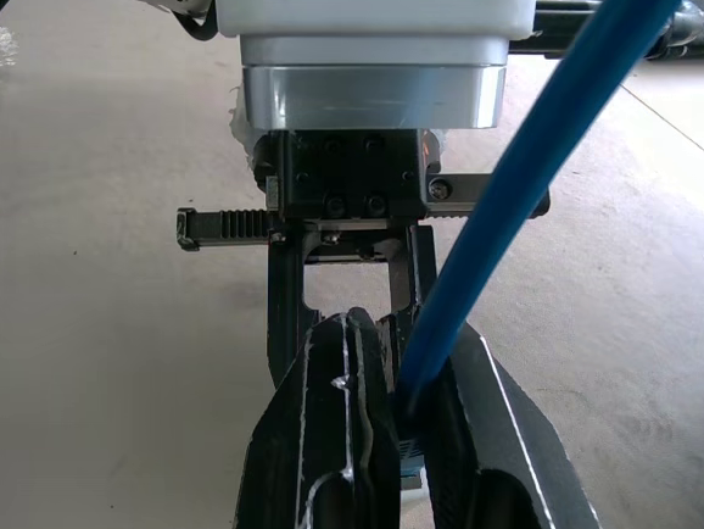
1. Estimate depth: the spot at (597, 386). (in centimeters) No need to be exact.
16 centimeters.
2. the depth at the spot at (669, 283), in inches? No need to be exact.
Roughly 8 inches.
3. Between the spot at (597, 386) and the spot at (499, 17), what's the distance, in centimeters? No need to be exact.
That's roughly 13 centimeters.
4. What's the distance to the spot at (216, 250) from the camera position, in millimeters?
About 183 millimeters.
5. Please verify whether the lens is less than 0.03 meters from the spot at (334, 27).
Nope.
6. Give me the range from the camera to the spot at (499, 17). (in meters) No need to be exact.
Looks like 0.07 meters.
